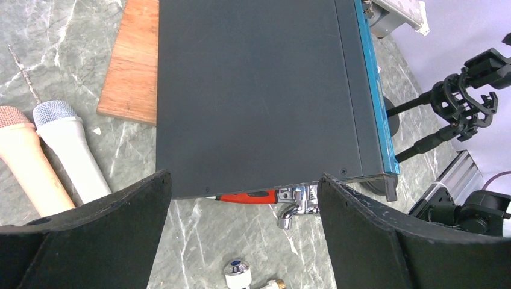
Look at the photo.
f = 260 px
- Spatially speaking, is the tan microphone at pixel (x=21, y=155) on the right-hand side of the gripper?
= no
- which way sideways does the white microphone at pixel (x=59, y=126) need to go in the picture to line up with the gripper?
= right
